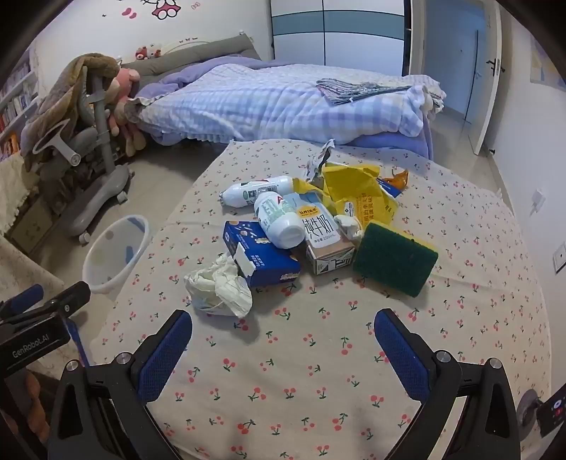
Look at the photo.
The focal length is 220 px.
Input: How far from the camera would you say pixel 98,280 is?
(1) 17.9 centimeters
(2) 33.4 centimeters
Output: 2
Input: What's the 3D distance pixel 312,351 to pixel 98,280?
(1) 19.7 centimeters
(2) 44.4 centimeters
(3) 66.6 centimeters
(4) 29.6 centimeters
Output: 2
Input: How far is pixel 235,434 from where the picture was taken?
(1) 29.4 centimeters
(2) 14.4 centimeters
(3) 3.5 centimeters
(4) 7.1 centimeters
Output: 2
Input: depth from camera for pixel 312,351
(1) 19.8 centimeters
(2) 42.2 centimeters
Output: 1
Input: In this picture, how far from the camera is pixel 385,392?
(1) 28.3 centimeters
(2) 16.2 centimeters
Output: 2
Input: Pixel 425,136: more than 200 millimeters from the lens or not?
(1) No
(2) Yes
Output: 2
